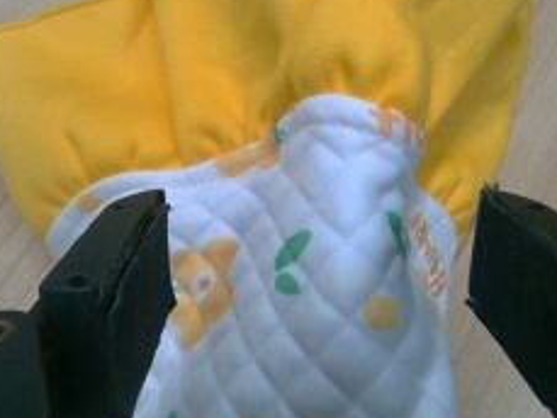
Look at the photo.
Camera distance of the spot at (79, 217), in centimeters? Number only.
15.1
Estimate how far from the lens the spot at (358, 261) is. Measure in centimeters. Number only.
10.5
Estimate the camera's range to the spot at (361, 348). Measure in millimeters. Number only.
103
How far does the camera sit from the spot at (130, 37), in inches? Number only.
6.7
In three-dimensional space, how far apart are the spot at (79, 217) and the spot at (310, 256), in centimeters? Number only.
7.7
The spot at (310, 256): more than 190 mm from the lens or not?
No
